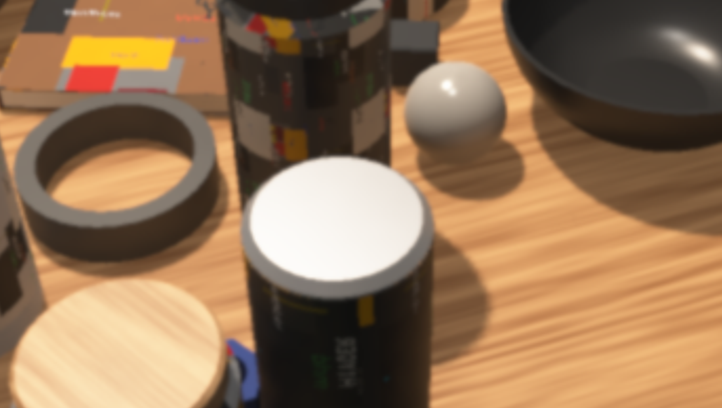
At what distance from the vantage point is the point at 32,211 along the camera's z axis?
569 mm

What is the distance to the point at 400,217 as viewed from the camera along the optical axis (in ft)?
1.37

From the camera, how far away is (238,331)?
0.54 metres

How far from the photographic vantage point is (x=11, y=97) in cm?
65.0

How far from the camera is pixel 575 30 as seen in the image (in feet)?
2.19

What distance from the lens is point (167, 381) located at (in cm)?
40.3

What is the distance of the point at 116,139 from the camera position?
633 millimetres
